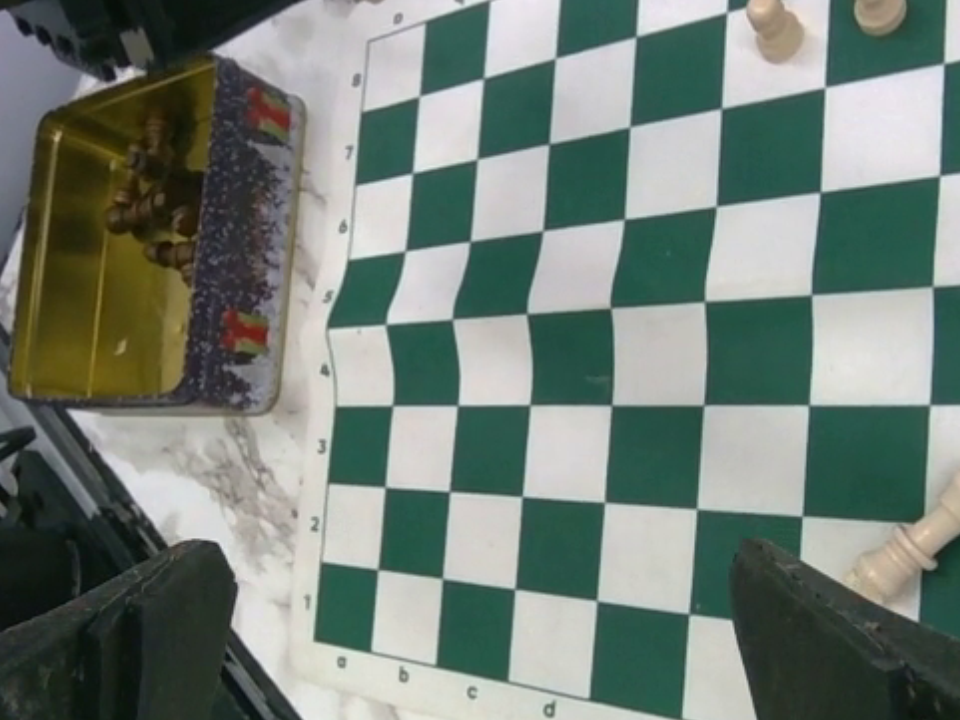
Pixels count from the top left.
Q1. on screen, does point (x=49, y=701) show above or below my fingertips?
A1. Point (x=49, y=701) appears below the fingertips in the shot.

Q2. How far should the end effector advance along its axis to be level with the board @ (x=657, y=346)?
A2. Estimated 154 millimeters.

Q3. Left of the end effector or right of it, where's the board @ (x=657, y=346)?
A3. Confirmed: right.

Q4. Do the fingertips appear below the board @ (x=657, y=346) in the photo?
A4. Yes.

